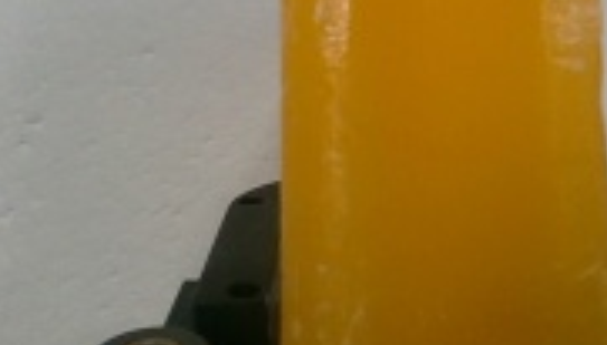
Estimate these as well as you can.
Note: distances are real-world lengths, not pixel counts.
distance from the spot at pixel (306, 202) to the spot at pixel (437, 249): 14mm.
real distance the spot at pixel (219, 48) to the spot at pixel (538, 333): 85mm.
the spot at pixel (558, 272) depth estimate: 71mm.
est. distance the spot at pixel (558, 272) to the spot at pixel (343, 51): 31mm.
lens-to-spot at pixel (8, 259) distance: 131mm.
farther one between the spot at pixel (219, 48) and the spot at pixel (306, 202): The spot at pixel (219, 48).
